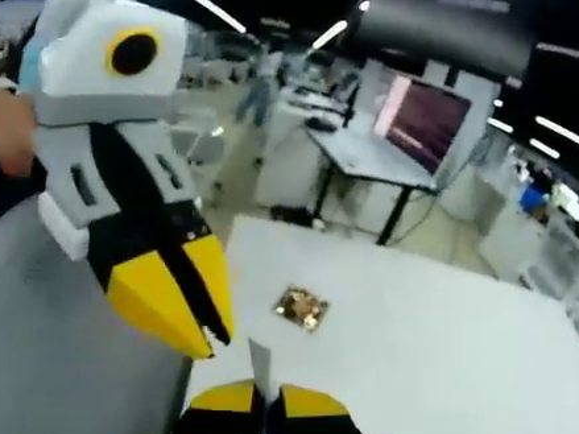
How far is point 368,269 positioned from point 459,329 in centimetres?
20.6

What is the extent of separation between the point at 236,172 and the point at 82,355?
2.41 meters

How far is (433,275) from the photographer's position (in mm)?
526

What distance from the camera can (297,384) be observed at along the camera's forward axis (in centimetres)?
25.7

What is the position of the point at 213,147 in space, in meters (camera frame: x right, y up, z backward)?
(-0.495, 0.471, -1.765)

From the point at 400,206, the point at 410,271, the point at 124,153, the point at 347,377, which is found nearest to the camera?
the point at 124,153

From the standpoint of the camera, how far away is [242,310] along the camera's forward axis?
1.072 ft

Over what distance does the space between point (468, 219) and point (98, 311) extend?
372.4 centimetres

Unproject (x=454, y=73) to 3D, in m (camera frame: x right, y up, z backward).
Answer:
(0.452, 0.410, -0.600)

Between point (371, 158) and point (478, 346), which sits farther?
point (371, 158)

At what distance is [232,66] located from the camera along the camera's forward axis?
16.048 ft

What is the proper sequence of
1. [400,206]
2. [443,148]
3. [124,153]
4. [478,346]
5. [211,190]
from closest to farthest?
[124,153] < [478,346] < [443,148] < [400,206] < [211,190]

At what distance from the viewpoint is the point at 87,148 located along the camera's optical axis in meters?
0.10

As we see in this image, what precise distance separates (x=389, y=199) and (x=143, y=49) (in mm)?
2098

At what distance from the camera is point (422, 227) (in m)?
2.62

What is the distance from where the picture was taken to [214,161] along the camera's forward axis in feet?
5.94

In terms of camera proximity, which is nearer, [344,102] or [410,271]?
[410,271]

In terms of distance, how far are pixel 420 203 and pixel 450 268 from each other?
291.5cm

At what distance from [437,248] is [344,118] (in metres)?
1.61

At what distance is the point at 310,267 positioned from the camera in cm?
43.7

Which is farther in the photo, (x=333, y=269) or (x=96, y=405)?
(x=333, y=269)

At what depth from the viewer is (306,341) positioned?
1.021 feet

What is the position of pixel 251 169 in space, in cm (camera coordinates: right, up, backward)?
(-36.0, 45.9, -264.6)
